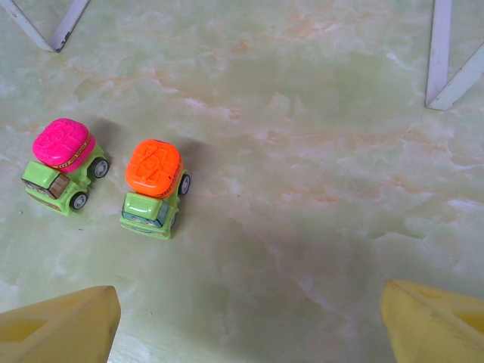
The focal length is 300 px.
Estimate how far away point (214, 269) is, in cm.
16.6
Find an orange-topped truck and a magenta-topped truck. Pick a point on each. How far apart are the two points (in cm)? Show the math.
Orange-topped truck: pixel (153, 186), depth ~ 14.9 cm
Magenta-topped truck: pixel (62, 162), depth ~ 16.1 cm
Offset in the image plane ~ 5.5 cm
Depth offset = 16.1 - 14.9 = 1.2 cm
Distance = sqrt(offset in the image plane**2 + depth offset**2) = sqrt(5.5**2 + 1.2**2) = 5.6 cm
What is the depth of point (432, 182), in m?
0.174
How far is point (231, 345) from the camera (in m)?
0.152
